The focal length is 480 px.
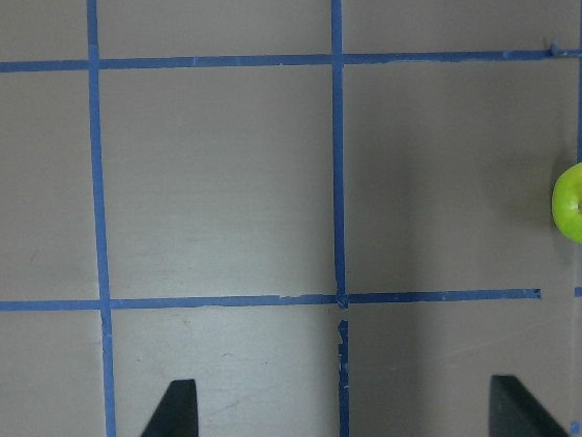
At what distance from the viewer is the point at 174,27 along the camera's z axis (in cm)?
47.2

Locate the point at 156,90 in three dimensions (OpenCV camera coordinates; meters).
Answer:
(-0.132, -0.126, 0.476)

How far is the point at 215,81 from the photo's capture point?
18.68 inches

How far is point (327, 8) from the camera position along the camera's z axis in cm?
46.7

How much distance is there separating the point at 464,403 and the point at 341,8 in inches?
16.38

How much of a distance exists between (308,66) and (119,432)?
1.373 ft

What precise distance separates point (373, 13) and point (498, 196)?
21.9 cm

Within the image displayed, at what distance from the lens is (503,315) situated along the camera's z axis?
48.2cm

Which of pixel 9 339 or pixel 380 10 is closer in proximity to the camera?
pixel 380 10

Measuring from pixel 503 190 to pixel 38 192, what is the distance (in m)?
0.464

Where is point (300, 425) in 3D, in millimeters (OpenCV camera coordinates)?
(10, 213, 495)

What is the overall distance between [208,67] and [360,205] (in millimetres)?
203

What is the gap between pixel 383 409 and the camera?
19.38 inches

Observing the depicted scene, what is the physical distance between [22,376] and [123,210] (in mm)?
202

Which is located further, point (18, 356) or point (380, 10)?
point (18, 356)

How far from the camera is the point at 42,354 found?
49.7 centimetres

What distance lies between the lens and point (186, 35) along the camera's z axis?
0.472 metres

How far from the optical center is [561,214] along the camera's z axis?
17.35 inches

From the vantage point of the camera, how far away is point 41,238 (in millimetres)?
489

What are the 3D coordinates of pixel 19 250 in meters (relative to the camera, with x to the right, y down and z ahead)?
(-0.274, 0.032, 0.490)
